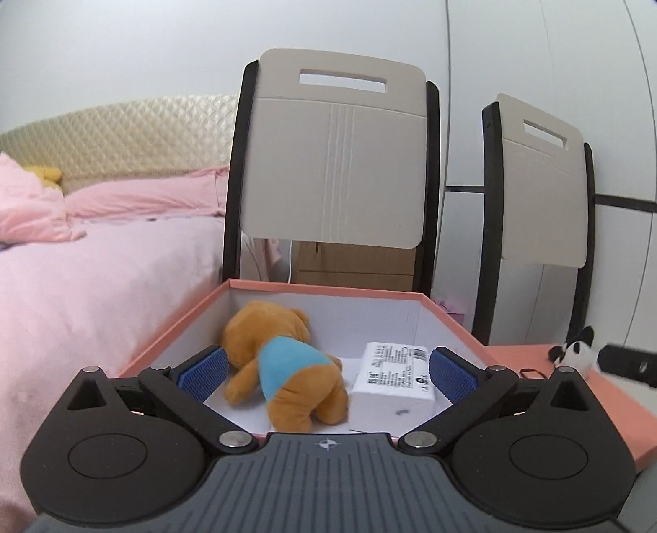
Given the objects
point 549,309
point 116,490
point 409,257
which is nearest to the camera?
point 116,490

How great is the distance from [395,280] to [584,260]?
1.871 feet

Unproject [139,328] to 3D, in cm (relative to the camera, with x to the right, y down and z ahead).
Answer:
(-15.2, 4.9, 21.6)

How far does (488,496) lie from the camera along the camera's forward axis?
1.50 inches

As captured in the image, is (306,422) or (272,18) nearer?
(306,422)

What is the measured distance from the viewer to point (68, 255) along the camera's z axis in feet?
0.93

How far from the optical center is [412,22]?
114.4 cm

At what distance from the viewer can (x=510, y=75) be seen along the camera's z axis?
31.62 inches

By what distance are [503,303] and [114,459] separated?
41.57 inches

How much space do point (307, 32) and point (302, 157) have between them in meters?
1.11

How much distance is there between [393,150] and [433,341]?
0.29 meters

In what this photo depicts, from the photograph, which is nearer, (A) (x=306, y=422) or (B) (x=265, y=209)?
(A) (x=306, y=422)

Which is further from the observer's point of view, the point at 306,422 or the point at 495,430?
the point at 306,422

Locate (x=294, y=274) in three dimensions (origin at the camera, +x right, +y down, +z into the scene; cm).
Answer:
(-9.9, 2.4, 92.3)

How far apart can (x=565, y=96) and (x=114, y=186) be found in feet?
4.37

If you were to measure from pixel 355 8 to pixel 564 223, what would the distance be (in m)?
1.33

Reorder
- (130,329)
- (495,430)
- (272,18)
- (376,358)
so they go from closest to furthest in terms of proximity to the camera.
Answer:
(495,430) < (130,329) < (376,358) < (272,18)

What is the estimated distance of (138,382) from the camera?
0.08 m

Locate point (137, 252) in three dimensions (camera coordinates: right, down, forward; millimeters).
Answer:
(-228, -17, 326)

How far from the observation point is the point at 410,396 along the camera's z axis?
0.28 metres

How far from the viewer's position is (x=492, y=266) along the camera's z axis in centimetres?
48.7

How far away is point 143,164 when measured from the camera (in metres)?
1.04

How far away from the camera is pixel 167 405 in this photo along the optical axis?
0.07 metres
